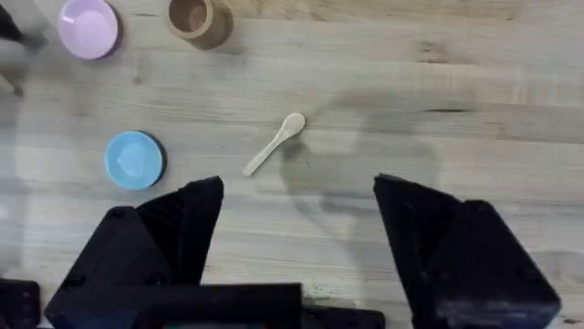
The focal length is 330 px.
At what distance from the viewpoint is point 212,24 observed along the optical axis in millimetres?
377

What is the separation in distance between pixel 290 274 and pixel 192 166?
20.0 cm

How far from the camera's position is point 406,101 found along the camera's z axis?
42.6cm

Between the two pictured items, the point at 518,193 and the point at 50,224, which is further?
the point at 50,224

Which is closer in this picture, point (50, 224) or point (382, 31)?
point (382, 31)

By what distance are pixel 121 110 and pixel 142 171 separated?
0.284 feet

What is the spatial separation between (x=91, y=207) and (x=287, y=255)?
281mm

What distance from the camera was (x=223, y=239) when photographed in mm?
460

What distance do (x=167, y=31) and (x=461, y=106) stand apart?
1.278ft

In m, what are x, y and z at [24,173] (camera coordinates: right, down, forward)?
(-0.379, 0.019, 0.465)

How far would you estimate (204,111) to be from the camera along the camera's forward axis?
442 mm

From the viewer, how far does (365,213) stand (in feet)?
1.457

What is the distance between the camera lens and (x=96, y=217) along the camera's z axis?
46.6 centimetres

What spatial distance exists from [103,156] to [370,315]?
0.422 metres

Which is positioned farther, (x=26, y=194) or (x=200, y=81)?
(x=26, y=194)

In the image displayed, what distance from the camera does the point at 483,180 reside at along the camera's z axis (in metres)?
0.432

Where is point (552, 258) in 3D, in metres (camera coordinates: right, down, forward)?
(0.336, 0.129, 0.437)

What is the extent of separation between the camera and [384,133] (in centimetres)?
43.2

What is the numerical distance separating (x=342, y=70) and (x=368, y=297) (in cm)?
30.6

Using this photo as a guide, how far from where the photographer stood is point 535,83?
41.5 cm

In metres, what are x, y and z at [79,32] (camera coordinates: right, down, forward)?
(-0.282, -0.166, 0.435)
